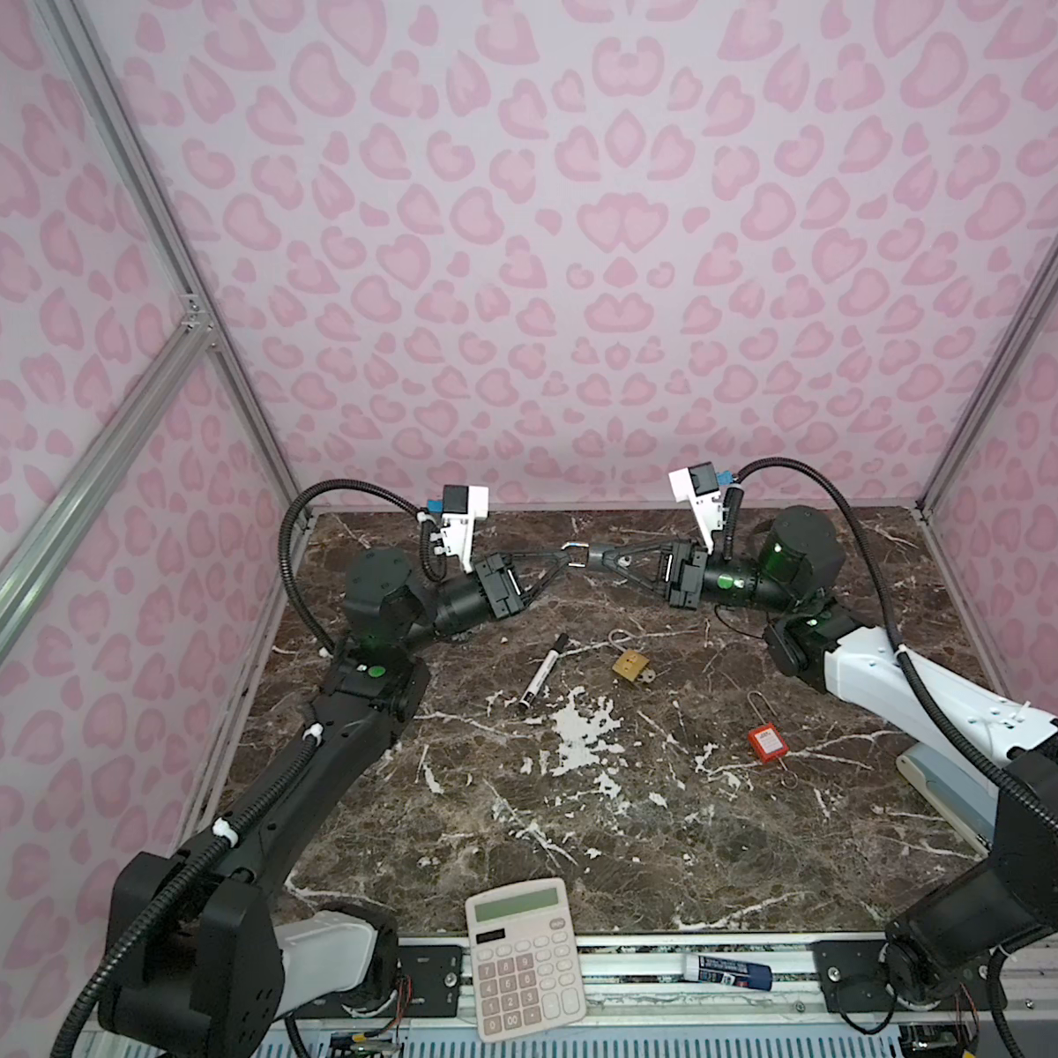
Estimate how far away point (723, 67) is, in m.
0.762
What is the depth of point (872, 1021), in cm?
71.4
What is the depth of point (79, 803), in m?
0.746
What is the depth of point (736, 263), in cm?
93.4
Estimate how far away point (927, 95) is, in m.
0.780
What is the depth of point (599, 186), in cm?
85.7
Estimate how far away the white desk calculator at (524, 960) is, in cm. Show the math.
Edge pixels: (471, 968), (576, 951)
Actual size ≈ 11.8 cm
Apparent size = √((576 − 471)² + (968 − 951)²) = 106 px
Focal length ≈ 660 px
Distance from the camera = focal length × actual size / apparent size = 660 × 11.8 / 106 = 73.5 cm
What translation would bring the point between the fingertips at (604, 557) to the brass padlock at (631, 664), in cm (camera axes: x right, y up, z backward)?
5.2, -15.9, -30.1
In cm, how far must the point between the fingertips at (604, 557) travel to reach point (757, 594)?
16.2
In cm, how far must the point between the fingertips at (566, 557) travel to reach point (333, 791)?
31.5
